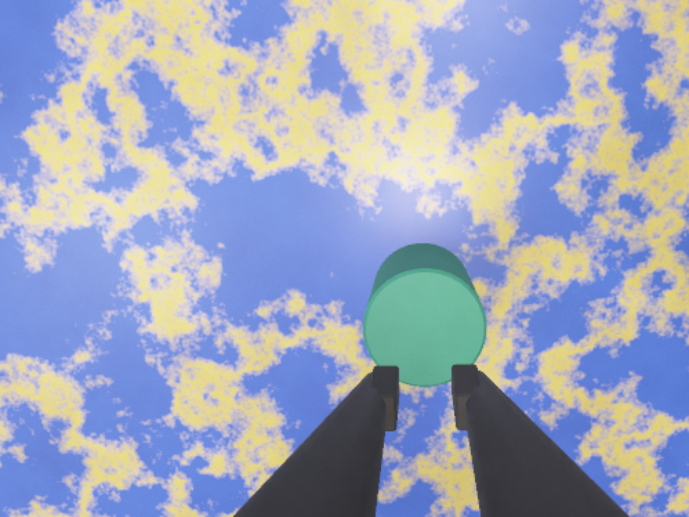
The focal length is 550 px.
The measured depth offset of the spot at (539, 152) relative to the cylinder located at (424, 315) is 5 centimetres.
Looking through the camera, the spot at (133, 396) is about 32 centimetres away.
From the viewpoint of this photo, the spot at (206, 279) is 30 centimetres away.
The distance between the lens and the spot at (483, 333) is 22 centimetres.
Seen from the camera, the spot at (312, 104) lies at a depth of 28 centimetres.
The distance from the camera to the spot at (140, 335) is 31 centimetres.
